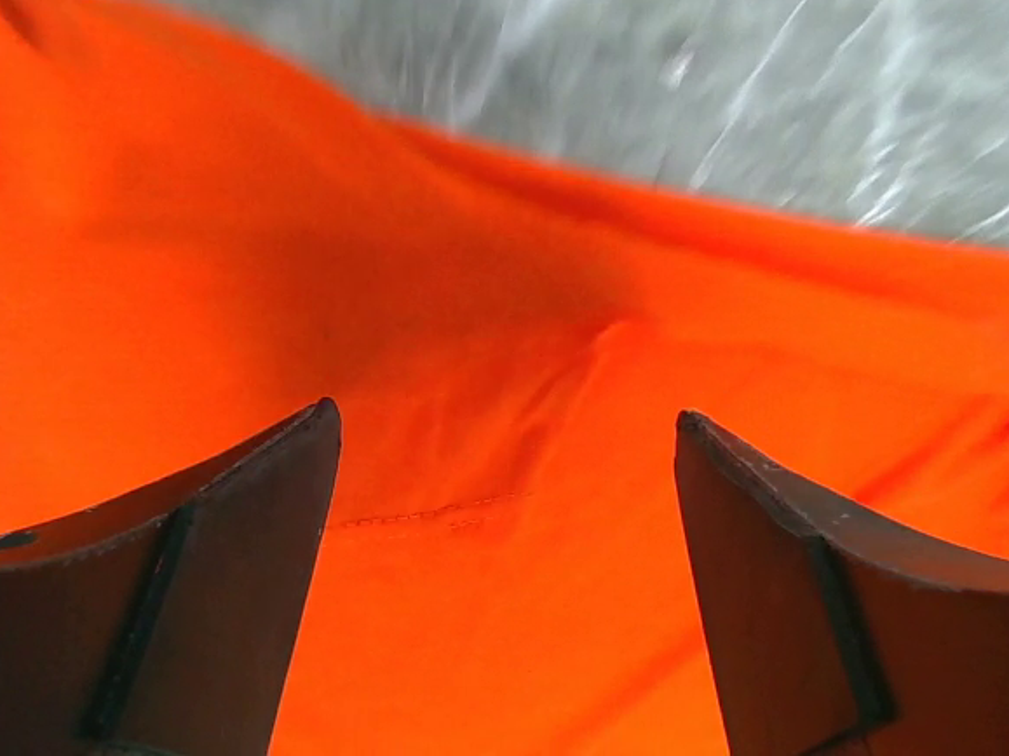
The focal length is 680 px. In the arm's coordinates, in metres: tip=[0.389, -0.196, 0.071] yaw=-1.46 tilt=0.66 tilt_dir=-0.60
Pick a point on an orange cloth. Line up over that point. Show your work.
Orange cloth: pixel (218, 246)
Spot straight below the gripper: (425, 335)
Gap right in the image: about -0.050 m
Gap up in the image: about 0.032 m
Image right, in the arm's axes = (cos(yaw), sin(yaw)) = (cos(-1.46), sin(-1.46)) = (0.111, -0.994)
Image up, in the arm's axes = (-sin(yaw), cos(yaw)) = (0.994, 0.111)
Move = gap right * image right + gap up * image up = -0.050 * (0.111, -0.994) + 0.032 * (0.994, 0.111) = (0.026, 0.053) m
New position = tip + move = (0.389, -0.196) + (0.026, 0.053) = (0.415, -0.143) m
Length of the move = sqrt(0.026^2 + 0.053^2) = 0.059 m
Lined up already (within 0.02 m)? 0.059 >= 0.02, so no
